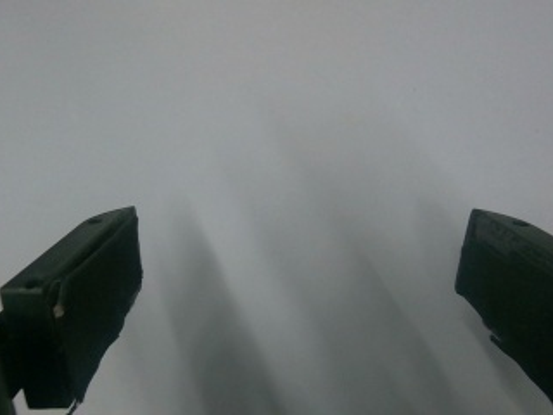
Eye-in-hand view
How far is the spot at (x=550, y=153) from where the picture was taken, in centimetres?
14.5
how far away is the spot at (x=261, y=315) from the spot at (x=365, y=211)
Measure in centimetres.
5.2
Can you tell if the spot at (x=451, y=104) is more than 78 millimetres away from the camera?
Yes
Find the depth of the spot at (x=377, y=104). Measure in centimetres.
15.8
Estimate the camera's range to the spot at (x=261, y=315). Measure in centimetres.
12.0
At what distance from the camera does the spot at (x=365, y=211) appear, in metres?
0.136
